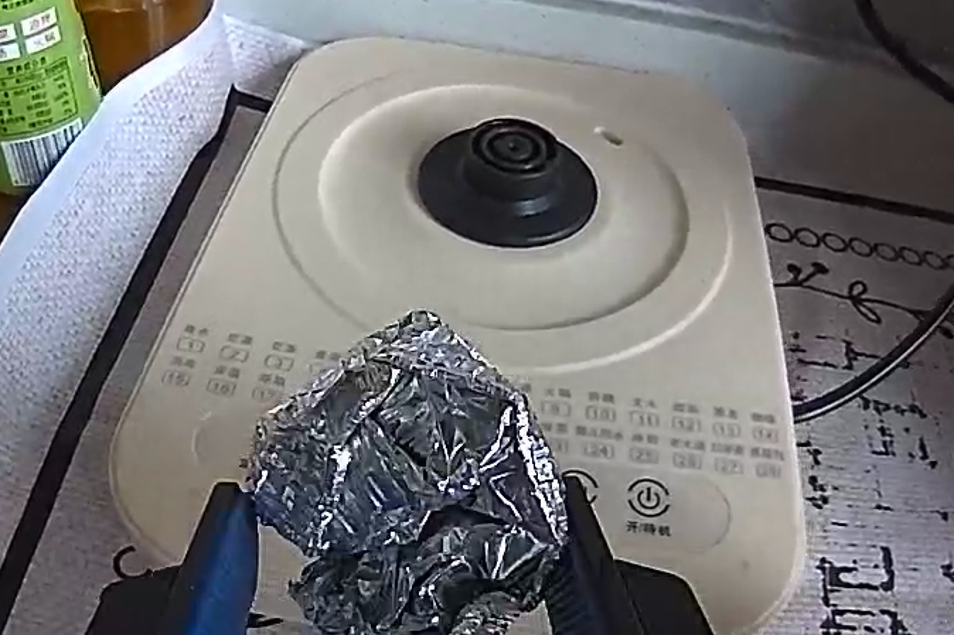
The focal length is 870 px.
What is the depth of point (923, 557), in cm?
21.0
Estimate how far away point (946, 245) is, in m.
0.30
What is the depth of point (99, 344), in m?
0.26
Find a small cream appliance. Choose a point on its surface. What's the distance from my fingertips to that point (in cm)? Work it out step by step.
Where the fingertips would meet: at (389, 513), depth ≈ 13.1 cm
Small cream appliance: at (576, 218), depth ≈ 26.0 cm
Forward = object depth − fingertip depth = 26.0 − 13.1 = 12.9 cm
Right of the fingertips ≈ 5.6 cm
Down from the fingertips ≈ -5.5 cm
Distance = √(forward² + right² + down²) = √(12.9² + 5.6² + (-5.5)²) = 15.1 cm
